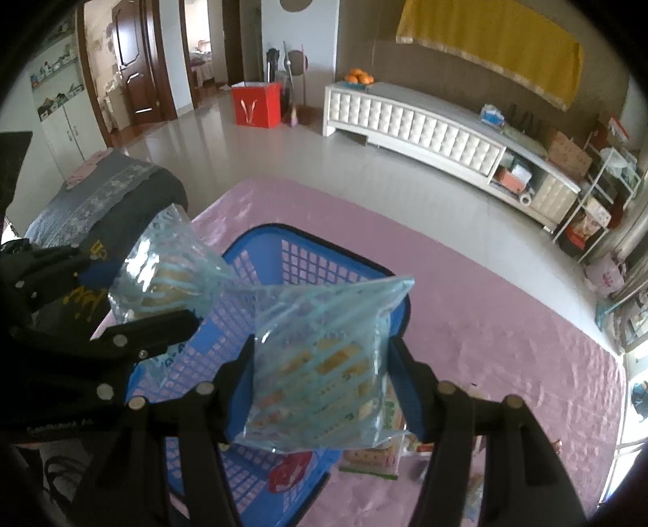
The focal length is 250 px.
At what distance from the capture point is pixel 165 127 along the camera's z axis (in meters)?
1.859

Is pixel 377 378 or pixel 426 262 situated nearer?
pixel 377 378

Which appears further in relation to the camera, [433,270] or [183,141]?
[183,141]

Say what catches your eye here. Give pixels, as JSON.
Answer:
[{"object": "red-and-white packet", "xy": [292, 470]}]

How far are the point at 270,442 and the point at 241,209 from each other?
421mm

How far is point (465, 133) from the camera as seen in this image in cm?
105.1

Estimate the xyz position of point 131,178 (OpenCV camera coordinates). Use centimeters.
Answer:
(-57.8, -28.8, 53.1)

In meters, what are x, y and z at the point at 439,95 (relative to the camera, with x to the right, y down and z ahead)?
(0.761, -1.187, 1.192)

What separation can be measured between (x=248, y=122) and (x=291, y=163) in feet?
2.404

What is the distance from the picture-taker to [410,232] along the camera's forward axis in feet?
1.360

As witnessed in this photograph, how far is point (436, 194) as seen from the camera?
1205mm

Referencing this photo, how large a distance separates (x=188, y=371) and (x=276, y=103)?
1.869 m

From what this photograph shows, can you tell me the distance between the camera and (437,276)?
1.194 ft

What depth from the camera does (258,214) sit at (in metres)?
0.427

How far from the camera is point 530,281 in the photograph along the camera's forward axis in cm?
91.5

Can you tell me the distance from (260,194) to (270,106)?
4.816 ft

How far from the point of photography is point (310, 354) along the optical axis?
0.089 metres

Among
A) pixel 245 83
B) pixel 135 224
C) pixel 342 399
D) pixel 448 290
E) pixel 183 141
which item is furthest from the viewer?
pixel 183 141
